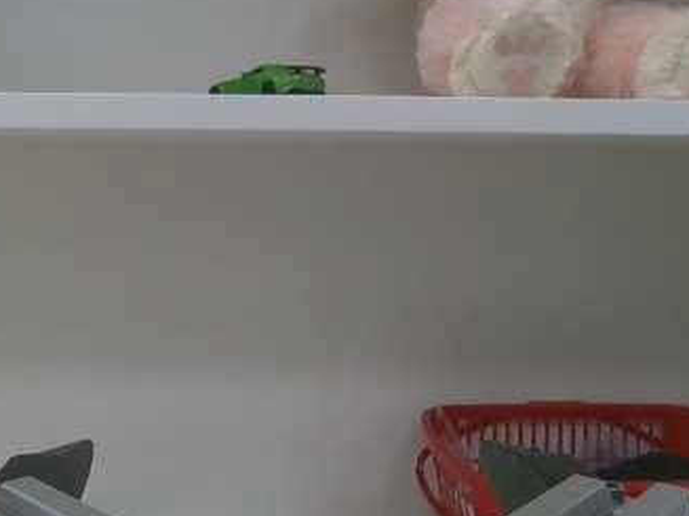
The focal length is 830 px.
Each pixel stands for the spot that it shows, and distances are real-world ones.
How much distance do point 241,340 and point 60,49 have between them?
27.4 centimetres

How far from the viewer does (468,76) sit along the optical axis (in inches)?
18.86

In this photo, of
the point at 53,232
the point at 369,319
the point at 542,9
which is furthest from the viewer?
the point at 369,319

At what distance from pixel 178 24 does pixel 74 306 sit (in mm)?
240

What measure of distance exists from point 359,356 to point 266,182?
0.537 ft

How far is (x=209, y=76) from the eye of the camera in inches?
25.65

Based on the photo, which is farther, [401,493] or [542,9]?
[401,493]

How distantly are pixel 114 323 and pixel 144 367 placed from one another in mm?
44

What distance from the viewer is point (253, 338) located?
68.0 centimetres

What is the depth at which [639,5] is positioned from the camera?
1.770 ft

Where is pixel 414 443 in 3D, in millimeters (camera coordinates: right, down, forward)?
(57, 156, 710)

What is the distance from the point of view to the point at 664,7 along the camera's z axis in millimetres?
518

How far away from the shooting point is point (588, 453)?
713 mm

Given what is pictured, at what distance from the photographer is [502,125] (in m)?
0.45

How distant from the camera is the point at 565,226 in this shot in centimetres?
70.8

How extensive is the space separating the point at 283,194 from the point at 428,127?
0.25 meters

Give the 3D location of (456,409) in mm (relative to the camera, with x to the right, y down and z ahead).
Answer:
(90, 125, 697)

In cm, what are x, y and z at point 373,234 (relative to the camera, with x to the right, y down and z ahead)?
(2.2, -1.9, 68.5)

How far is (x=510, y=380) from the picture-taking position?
71.6 centimetres

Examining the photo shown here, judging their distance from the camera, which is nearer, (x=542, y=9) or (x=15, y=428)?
(x=542, y=9)

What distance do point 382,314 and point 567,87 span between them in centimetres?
23.6

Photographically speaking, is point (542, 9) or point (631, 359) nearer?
point (542, 9)

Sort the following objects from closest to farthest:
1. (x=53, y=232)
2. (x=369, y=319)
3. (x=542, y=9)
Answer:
1. (x=542, y=9)
2. (x=53, y=232)
3. (x=369, y=319)
